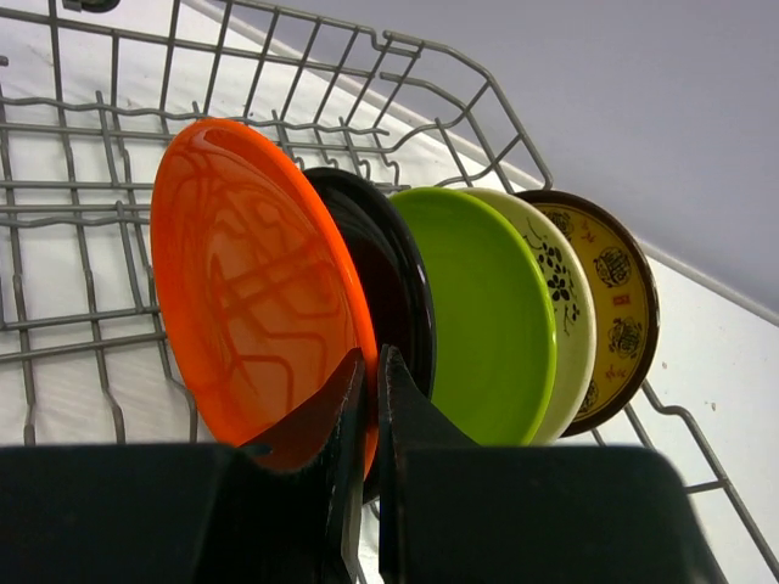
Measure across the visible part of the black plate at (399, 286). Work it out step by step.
True span: about 8.9 cm
Opposite edges: (343, 170), (433, 380)
Span in pixels = sqrt((433 - 343)^2 + (380 - 170)^2) = 228 px
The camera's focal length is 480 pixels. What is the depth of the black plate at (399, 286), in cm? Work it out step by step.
Depth = focal length * true span / span in pixels = 480 * 8.9 / 228 = 18.7 cm
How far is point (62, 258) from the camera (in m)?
0.251
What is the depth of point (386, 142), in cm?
42.8
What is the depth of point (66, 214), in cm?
26.3
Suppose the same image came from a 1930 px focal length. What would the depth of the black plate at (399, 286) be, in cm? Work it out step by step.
Depth = focal length * true span / span in pixels = 1930 * 8.9 / 228 = 75.3 cm
